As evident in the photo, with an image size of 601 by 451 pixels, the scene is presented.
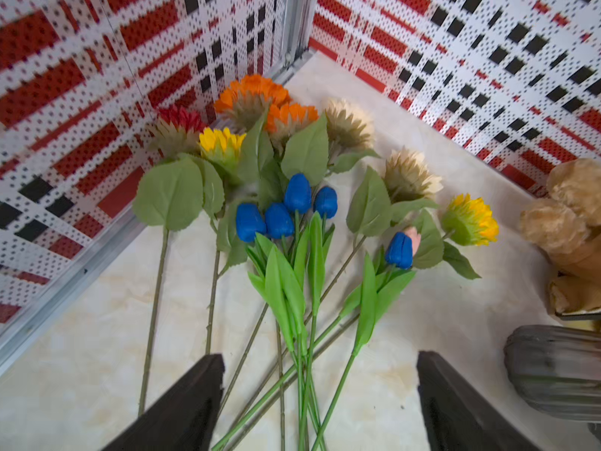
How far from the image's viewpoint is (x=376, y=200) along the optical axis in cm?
34.1

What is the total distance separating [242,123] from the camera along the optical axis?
0.357 m

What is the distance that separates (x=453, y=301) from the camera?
357 millimetres

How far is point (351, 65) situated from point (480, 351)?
52.6 centimetres

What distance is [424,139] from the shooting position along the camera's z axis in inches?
18.29

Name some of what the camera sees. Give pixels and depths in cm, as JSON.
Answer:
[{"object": "table", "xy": [443, 312], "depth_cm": 34.8}]

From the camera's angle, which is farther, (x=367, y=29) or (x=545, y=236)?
(x=367, y=29)

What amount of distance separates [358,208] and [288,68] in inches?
12.19

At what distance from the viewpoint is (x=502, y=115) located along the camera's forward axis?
43.5 centimetres

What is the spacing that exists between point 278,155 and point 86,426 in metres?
0.329

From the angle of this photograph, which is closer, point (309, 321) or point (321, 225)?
point (309, 321)

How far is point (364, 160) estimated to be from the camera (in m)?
0.420

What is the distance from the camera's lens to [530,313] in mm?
372

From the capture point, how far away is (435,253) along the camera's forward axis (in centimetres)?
33.8

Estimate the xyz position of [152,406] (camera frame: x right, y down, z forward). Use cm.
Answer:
(-3.9, 4.5, 7.1)

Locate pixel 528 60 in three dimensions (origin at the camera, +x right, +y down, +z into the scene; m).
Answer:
(0.350, -0.238, 0.359)

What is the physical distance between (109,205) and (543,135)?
0.698 m

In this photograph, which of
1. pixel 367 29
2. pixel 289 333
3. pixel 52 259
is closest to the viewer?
pixel 289 333
